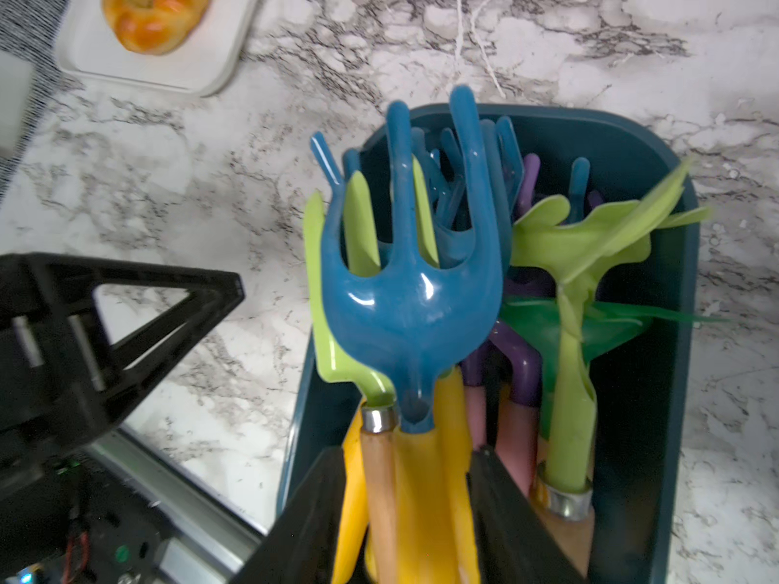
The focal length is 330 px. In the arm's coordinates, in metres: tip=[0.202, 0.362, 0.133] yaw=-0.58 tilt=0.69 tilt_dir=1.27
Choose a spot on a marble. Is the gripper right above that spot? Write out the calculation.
Marble: pixel (150, 177)
Going straight down, the gripper lands at: (449, 404)
Offset right in the picture ≈ -0.273 m
Offset up in the picture ≈ 0.176 m
Picture right, in the arm's axes = (cos(yaw), sin(yaw)) = (cos(-0.58), sin(-0.58)) = (0.836, -0.548)
Picture up, in the arm's axes = (-sin(yaw), cos(yaw)) = (0.548, 0.836)
Move = offset right × picture right + offset up × picture up = -0.273 × (0.836, -0.548) + 0.176 × (0.548, 0.836) = (-0.132, 0.297) m
Target = tip + move = (0.202, 0.362) + (-0.132, 0.297) = (0.070, 0.659) m
Length of the move = √((-0.132)² + 0.297²) = 0.325 m
Lined up (within 0.02 m)? 0.325 ≥ 0.02, so no
